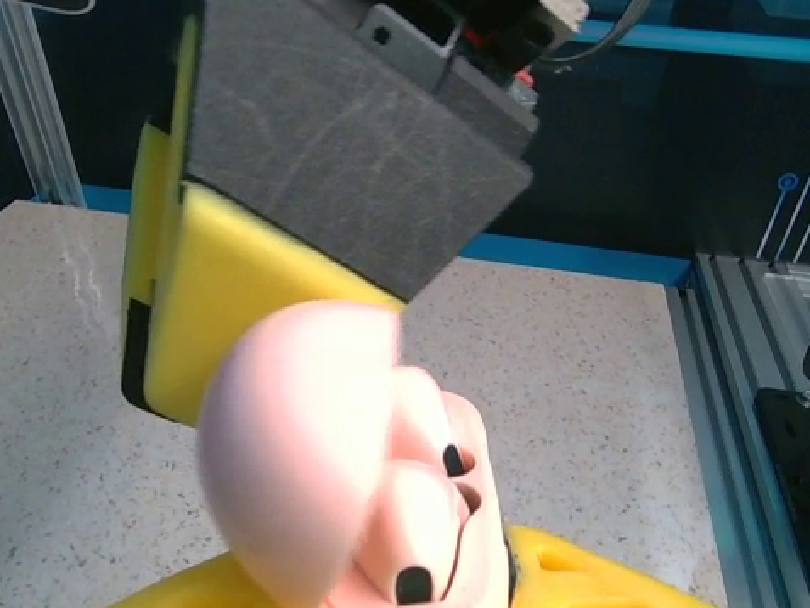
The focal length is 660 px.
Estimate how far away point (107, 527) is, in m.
0.41
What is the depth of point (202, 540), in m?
0.40
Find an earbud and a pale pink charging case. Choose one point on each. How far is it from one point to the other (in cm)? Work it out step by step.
Earbud: pixel (408, 554), depth ≈ 6.3 cm
Pale pink charging case: pixel (309, 408), depth ≈ 6.1 cm
Gap across the image ≈ 1.7 cm
Depth gap = 6.3 − 6.1 = 0.2 cm
Distance = √(gap across the image² + depth gap²) = √(1.7² + 0.2²) = 1.7 cm
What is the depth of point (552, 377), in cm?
52.9
